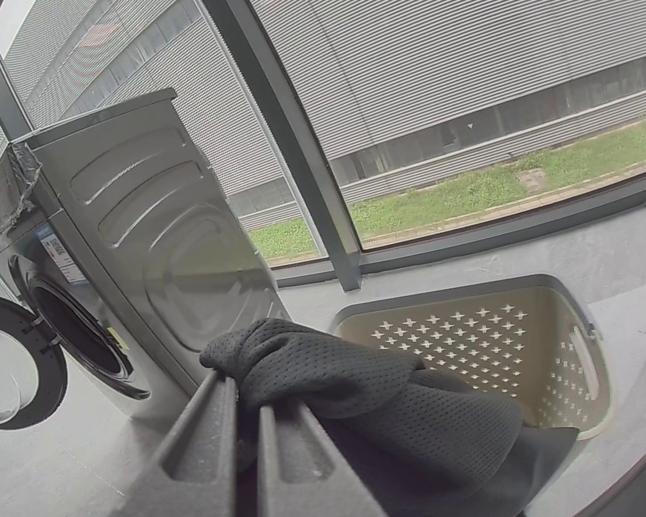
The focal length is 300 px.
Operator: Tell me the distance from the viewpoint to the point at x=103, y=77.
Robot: 92.1 centimeters
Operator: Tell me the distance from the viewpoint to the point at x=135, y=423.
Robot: 87.9 centimeters
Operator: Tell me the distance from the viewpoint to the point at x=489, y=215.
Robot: 105.0 centimeters
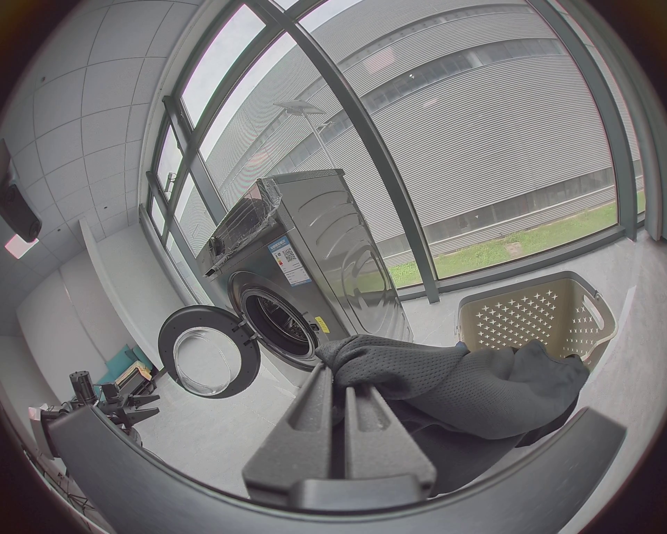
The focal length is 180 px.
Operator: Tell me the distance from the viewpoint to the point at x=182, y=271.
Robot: 292.8 centimeters
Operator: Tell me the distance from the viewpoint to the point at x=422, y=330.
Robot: 85.4 centimeters
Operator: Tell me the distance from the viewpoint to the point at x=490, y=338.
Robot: 44.9 centimeters
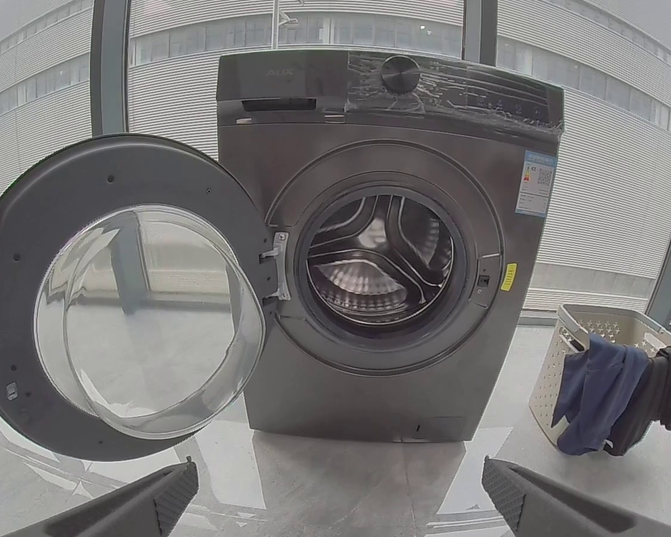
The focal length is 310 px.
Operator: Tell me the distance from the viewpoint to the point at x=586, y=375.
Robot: 57.2 centimeters
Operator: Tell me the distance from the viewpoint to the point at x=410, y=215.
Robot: 81.3 centimeters
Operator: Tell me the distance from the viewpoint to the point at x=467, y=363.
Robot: 61.7 centimeters
